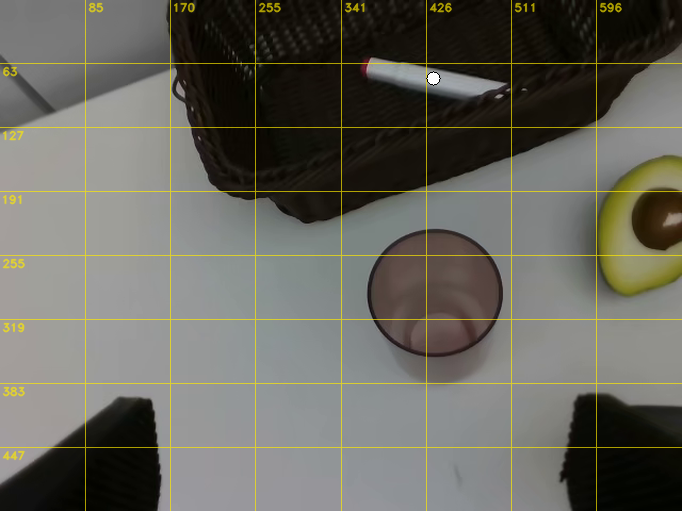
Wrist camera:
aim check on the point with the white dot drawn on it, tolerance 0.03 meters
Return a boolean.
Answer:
False
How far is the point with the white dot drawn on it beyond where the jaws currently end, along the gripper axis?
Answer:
0.389 meters
